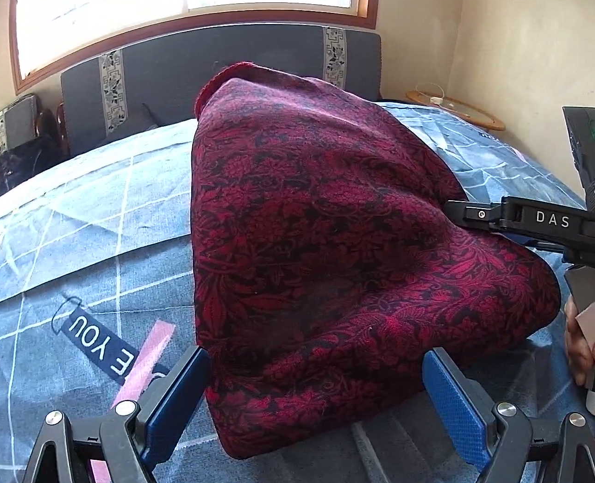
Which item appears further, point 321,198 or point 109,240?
point 109,240

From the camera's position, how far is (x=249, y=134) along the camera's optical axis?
17.0 centimetres

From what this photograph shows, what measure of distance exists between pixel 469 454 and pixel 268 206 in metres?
0.134

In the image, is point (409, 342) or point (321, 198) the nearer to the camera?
point (409, 342)

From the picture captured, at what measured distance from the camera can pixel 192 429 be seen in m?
0.129

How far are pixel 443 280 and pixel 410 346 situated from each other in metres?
0.041

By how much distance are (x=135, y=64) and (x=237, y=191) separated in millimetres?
1309

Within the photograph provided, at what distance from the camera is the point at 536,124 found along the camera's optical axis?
109.7 cm

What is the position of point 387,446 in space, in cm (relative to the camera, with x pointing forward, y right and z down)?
(12.3, 4.9, 11.3)

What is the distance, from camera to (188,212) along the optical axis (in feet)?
0.915

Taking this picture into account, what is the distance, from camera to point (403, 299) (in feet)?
0.428

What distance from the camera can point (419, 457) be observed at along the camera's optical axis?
0.377ft

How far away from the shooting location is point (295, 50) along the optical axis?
111.1 centimetres

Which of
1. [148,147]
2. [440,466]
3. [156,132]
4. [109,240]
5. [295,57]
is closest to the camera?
[440,466]

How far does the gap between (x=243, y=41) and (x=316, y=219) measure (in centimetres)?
127.8

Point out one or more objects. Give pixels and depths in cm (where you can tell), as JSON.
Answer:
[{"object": "round wooden side table", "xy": [458, 107], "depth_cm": 123.0}, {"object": "dark red floral-patterned garment", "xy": [342, 252], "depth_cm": 14.3}, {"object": "blue bedspread", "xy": [59, 243]}, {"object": "grey headboard", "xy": [218, 64], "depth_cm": 104.8}]

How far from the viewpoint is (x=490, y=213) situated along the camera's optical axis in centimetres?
15.4

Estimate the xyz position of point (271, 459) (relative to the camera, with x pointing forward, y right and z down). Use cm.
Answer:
(11.9, -1.6, 11.5)
